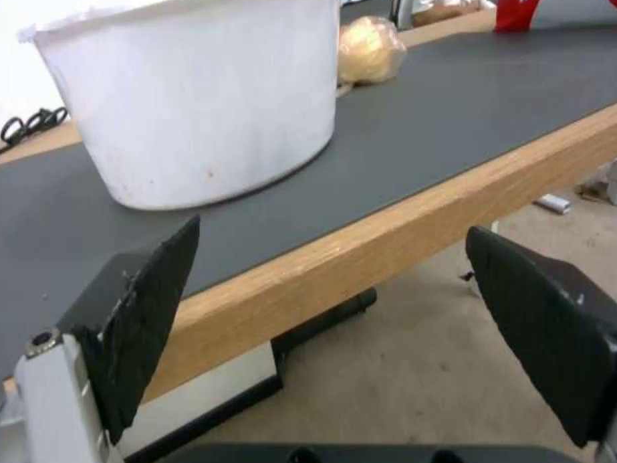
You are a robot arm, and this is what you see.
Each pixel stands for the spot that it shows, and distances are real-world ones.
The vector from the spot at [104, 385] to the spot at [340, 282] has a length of 11.1 cm.
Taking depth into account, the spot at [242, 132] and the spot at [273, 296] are 8.1 cm apart.
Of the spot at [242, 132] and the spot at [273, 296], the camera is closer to the spot at [273, 296].
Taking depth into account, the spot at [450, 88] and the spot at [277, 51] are 23.0 cm apart.
